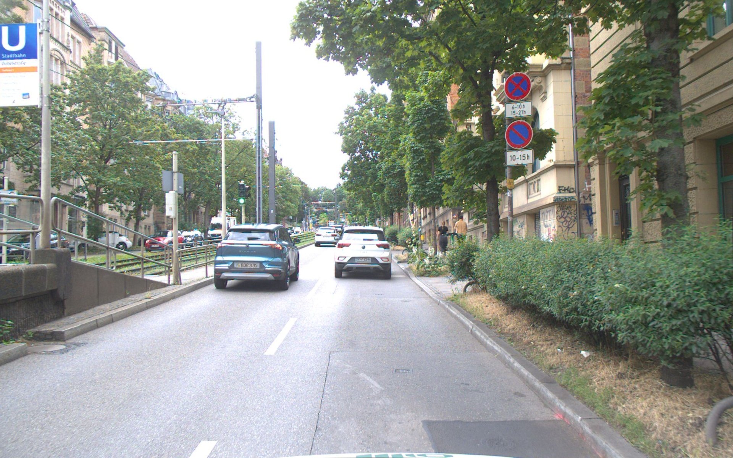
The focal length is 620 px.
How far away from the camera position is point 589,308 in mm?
5280

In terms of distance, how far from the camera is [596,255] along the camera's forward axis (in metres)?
5.88

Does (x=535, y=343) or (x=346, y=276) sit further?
(x=346, y=276)

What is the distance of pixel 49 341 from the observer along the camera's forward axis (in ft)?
26.1

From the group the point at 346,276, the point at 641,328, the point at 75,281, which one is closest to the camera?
the point at 641,328

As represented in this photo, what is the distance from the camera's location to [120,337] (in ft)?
27.9

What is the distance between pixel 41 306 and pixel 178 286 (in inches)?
232

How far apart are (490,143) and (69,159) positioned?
3444 centimetres

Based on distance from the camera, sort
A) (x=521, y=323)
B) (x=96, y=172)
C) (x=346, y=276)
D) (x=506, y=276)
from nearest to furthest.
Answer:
(x=506, y=276) → (x=521, y=323) → (x=346, y=276) → (x=96, y=172)

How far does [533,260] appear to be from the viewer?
6705 mm

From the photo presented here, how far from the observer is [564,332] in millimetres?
7260

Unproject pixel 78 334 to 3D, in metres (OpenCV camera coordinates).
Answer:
(-3.98, 1.41, 8.34)

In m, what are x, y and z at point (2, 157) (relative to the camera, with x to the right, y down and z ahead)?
(-20.66, -3.60, 34.43)

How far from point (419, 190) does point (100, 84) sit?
2825 centimetres

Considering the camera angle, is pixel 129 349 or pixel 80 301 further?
pixel 80 301

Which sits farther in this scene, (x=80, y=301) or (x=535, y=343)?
(x=80, y=301)

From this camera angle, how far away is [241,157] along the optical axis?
229 feet

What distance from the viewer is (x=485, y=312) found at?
954 centimetres

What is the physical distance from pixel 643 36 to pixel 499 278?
3979 mm

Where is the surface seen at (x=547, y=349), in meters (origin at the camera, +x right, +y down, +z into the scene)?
(1.93, 1.30, 6.81)

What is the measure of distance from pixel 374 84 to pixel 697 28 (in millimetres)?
7163

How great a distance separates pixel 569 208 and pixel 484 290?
19.8 feet

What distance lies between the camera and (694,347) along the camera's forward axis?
15.8ft
